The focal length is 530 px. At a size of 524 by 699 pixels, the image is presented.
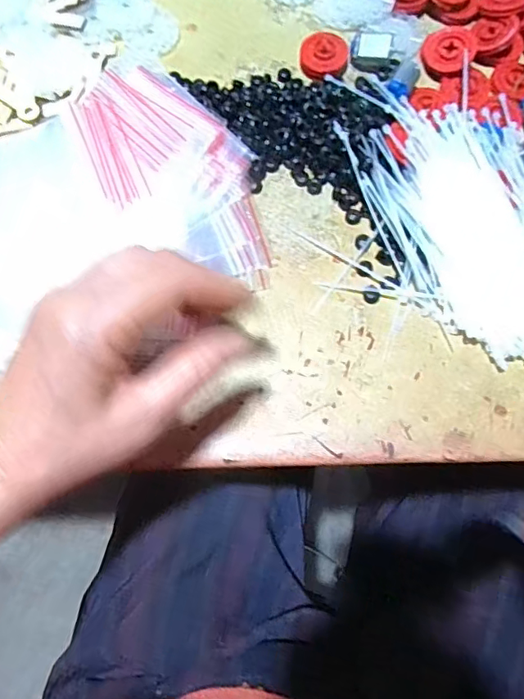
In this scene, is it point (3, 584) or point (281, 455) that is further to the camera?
point (3, 584)

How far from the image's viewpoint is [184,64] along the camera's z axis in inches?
14.42

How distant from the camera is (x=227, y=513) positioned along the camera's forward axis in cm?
39.0

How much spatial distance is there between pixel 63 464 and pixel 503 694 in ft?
1.30

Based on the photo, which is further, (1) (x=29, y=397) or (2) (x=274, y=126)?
(2) (x=274, y=126)

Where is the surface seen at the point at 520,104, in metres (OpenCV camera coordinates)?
(0.171, -0.162, 0.349)

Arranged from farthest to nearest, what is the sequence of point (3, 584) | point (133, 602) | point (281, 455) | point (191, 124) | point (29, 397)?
1. point (3, 584)
2. point (133, 602)
3. point (191, 124)
4. point (281, 455)
5. point (29, 397)

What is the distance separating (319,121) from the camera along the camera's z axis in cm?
33.8

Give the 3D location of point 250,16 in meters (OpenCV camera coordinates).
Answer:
(-0.009, -0.241, 0.382)

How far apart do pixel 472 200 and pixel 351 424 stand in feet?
0.52

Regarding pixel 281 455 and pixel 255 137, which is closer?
pixel 281 455

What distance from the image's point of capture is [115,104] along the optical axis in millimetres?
343

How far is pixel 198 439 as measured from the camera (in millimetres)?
300

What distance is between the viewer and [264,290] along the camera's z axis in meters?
0.32

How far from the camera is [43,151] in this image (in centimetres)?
34.2

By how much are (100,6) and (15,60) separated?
0.07 meters

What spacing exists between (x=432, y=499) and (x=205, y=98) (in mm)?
410

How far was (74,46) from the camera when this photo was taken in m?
0.37

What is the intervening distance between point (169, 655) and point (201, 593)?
0.04 metres

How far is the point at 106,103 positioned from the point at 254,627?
37.8cm

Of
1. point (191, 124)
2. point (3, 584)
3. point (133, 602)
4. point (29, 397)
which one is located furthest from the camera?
point (3, 584)

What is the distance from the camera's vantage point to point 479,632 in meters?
0.42

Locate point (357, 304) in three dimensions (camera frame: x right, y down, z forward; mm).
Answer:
(58, -28, 321)
